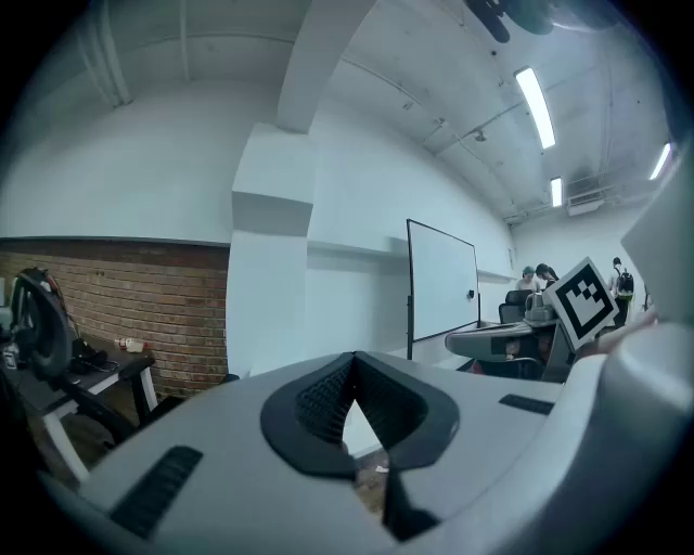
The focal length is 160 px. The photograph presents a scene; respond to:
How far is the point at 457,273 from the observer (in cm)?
138.9

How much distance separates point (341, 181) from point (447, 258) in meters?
1.109

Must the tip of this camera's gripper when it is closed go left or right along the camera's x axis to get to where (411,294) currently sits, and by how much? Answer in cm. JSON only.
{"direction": "right", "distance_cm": 41.8}

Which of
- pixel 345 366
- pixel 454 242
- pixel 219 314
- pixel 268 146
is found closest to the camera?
pixel 345 366

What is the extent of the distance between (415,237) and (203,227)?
138.7 centimetres

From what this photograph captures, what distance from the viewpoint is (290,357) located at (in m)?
0.796

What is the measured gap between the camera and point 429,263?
120.6cm

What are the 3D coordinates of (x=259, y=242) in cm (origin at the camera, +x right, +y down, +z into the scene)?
(-48.0, -17.0, 80.4)

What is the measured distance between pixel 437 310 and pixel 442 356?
851 millimetres

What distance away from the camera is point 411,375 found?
73mm

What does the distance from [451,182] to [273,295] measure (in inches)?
104.12

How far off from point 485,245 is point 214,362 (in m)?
3.540

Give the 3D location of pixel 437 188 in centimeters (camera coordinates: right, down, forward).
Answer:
(108.6, -106.2, 174.5)

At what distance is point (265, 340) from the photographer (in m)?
0.754

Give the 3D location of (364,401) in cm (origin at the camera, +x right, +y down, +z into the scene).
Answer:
(1.0, 8.3, 9.0)

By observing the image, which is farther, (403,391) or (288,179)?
(288,179)

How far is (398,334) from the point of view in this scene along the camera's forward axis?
1.357 meters

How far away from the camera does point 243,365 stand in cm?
68.4

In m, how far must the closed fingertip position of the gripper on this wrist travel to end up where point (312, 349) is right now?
1.065

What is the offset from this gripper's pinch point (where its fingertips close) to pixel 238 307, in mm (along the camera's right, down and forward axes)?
(-566, 114, 609)

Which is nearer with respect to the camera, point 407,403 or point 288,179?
point 407,403

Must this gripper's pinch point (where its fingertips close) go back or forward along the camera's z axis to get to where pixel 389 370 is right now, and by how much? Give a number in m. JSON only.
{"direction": "back", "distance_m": 0.029}

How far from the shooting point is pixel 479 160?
1805 millimetres

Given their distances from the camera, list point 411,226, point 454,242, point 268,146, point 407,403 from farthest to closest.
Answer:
point 454,242 > point 411,226 > point 268,146 > point 407,403

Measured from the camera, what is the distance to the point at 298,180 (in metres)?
0.775

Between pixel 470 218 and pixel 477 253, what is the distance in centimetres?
53.8
